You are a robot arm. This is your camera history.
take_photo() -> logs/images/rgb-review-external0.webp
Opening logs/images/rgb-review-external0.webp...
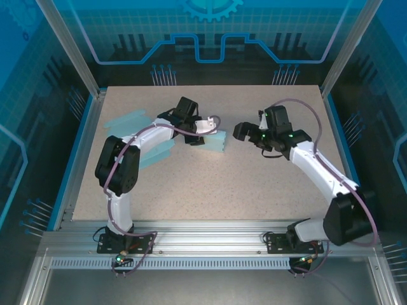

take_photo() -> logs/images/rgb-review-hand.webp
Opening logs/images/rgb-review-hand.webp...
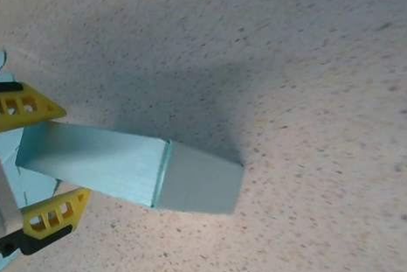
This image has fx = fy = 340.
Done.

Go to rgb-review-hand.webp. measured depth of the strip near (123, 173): 20.5 centimeters
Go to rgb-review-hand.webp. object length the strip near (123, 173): 17.4 centimeters
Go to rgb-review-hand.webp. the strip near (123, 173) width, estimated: 3.9 centimeters
